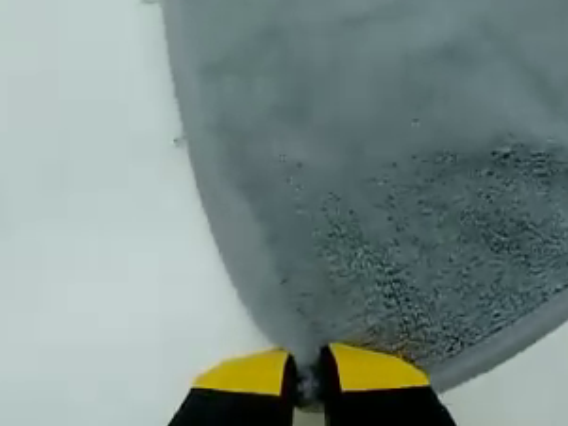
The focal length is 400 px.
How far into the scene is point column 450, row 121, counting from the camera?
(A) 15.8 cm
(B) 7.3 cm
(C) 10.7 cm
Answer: A
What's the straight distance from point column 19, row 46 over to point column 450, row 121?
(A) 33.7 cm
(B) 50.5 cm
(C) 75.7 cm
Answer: A
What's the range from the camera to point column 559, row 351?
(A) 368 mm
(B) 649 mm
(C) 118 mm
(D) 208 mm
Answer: C
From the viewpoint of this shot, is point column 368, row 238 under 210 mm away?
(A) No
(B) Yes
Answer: B
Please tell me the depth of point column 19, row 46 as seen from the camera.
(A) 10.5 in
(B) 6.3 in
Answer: A
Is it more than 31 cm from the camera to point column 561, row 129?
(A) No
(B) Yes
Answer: A
